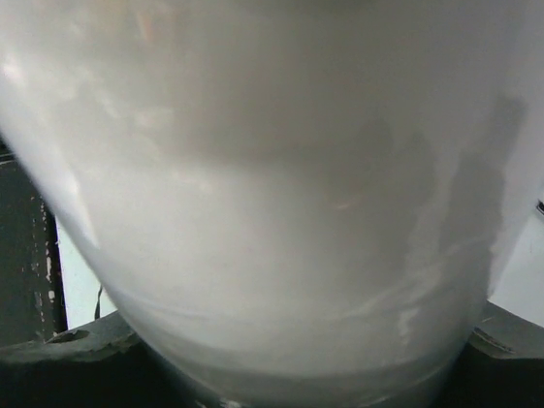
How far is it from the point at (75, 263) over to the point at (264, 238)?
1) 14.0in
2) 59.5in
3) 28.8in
1)

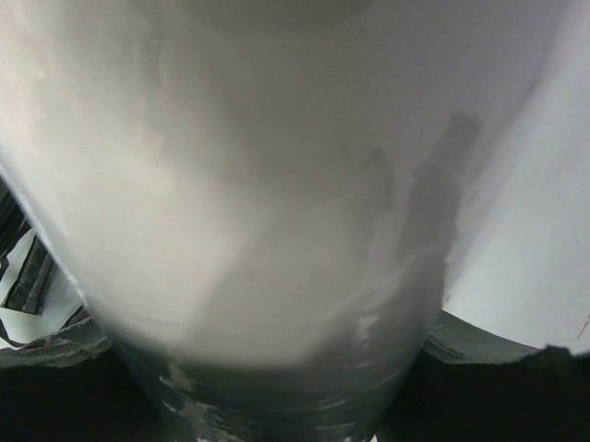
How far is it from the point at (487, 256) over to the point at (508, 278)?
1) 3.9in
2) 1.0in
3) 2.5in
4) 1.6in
2)

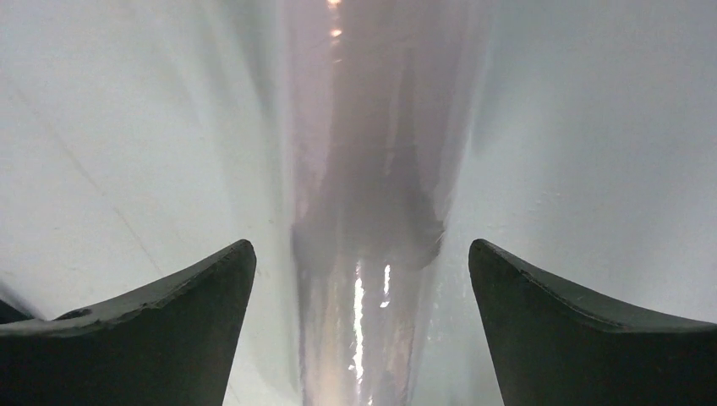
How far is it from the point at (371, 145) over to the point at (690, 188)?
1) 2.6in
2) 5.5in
2)

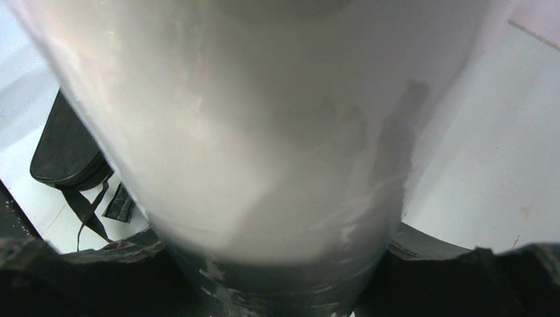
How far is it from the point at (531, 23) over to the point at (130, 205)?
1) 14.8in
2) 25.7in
2)

